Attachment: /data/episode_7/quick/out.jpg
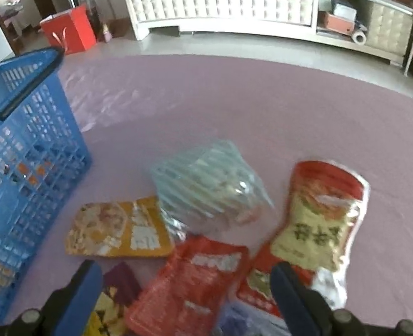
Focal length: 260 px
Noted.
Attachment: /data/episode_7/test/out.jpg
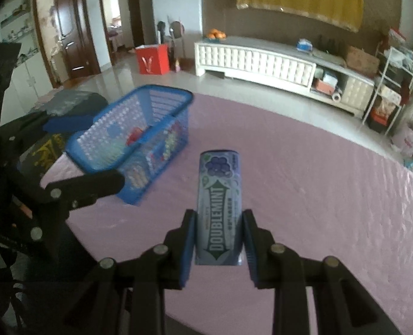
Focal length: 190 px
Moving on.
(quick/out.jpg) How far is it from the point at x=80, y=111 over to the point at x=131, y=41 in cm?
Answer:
153.8
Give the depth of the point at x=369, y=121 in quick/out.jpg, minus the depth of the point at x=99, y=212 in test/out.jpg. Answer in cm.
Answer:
-7.7
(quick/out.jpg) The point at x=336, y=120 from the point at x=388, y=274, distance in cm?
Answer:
18.0
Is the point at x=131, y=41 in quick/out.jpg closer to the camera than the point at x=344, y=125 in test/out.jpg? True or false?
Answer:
False
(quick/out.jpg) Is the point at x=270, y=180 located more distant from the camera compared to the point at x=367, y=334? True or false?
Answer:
True
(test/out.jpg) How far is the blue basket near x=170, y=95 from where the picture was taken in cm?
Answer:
40.7
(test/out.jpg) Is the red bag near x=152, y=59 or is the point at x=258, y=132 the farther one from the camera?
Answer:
red bag near x=152, y=59
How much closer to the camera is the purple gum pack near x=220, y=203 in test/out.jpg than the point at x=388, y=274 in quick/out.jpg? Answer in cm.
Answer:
4.4
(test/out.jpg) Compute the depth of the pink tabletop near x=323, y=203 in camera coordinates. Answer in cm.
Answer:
32.9
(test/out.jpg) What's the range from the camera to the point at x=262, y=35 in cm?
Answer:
147.5
